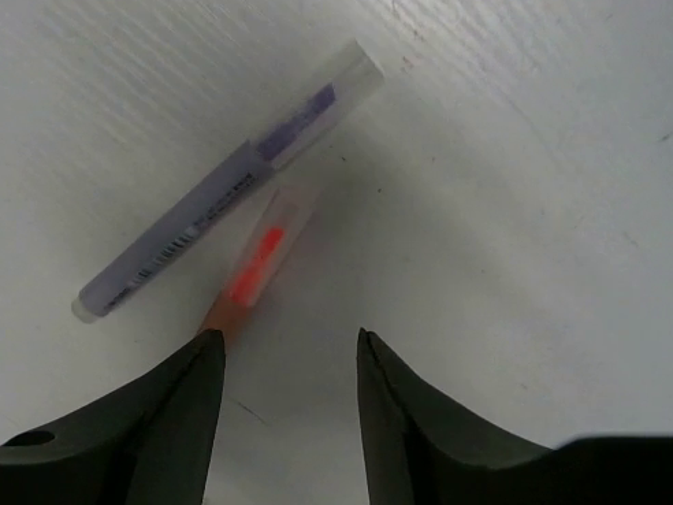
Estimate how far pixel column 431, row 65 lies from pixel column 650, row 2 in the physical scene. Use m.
0.056
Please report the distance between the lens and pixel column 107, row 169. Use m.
0.157
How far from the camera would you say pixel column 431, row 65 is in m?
0.148
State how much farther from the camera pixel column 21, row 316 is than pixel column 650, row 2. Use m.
0.034
